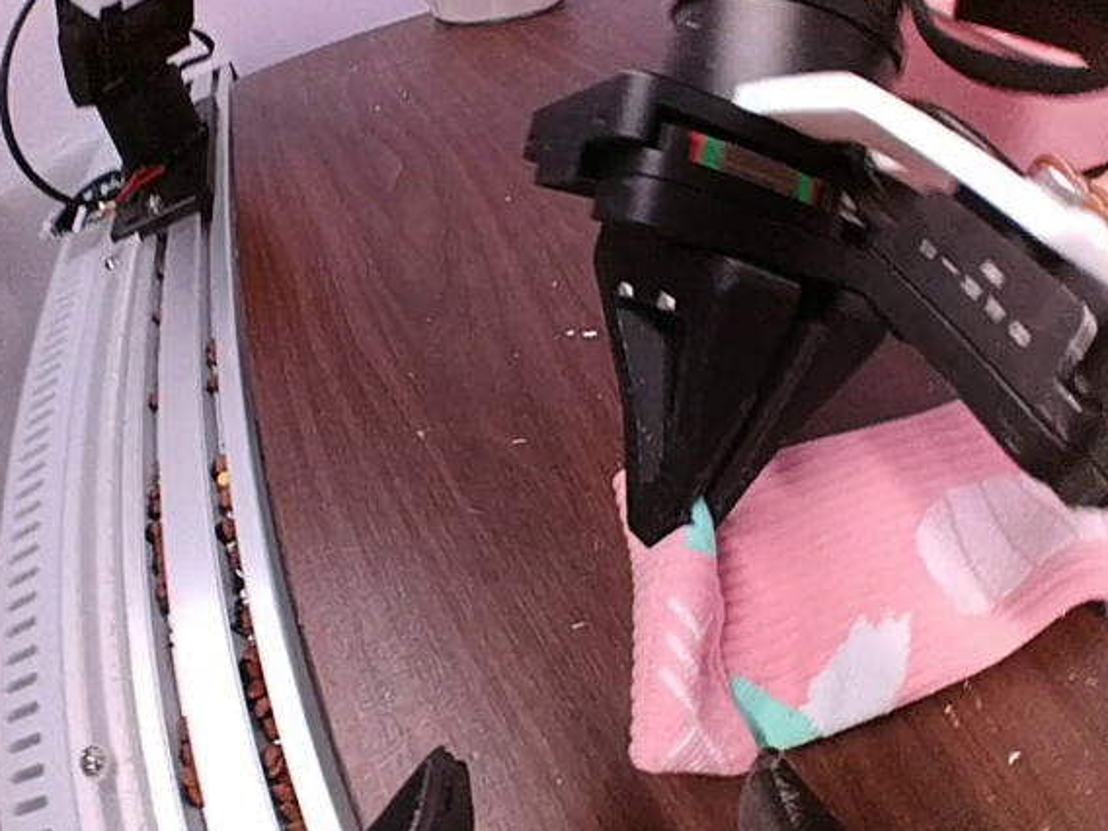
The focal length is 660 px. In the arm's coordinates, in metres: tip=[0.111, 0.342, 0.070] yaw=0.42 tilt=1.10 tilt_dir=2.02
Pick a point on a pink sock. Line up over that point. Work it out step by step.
Pink sock: pixel (892, 558)
Spot straight below the gripper: (617, 819)
Error right in the picture: about 0.077 m
Error up in the picture: about 0.061 m
Picture right, in the arm's axes = (cos(yaw), sin(yaw)) = (cos(0.42), sin(0.42)) = (0.913, 0.408)
Picture up, in the arm's axes = (-sin(yaw), cos(yaw)) = (-0.408, 0.913)
Move = error right * picture right + error up * picture up = 0.077 * (0.913, 0.408) + 0.061 * (-0.408, 0.913) = (0.045, 0.087) m
Goal = tip + move = (0.111, 0.342) + (0.045, 0.087) = (0.156, 0.429) m
Distance to move = sqrt(0.045^2 + 0.087^2) = 0.098 m
Lined up already (within 0.02 m)? 0.098 >= 0.02, so no
